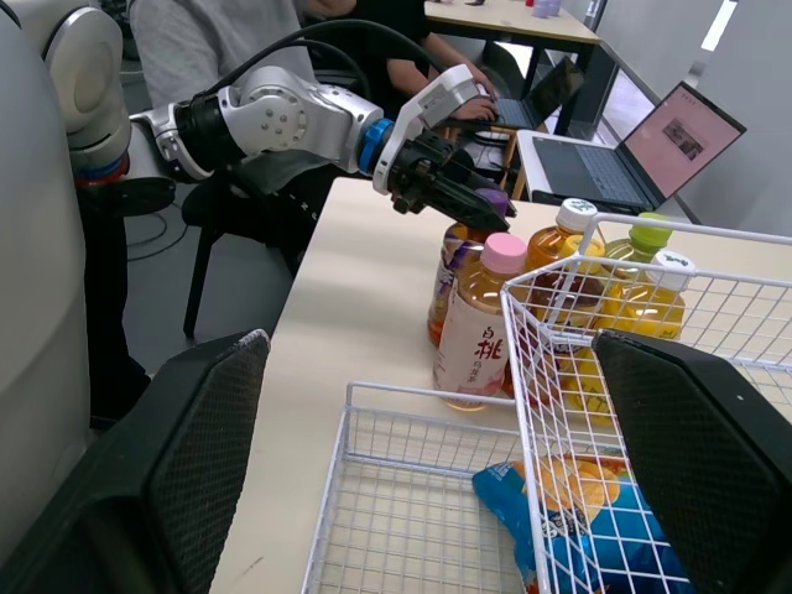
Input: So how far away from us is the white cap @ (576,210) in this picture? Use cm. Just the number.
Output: 41.0
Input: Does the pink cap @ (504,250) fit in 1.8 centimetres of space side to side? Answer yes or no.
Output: no
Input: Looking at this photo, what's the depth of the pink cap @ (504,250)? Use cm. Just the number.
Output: 35.3
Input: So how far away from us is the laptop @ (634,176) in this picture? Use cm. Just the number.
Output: 127.0
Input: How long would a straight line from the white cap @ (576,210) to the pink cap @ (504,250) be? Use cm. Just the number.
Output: 10.3
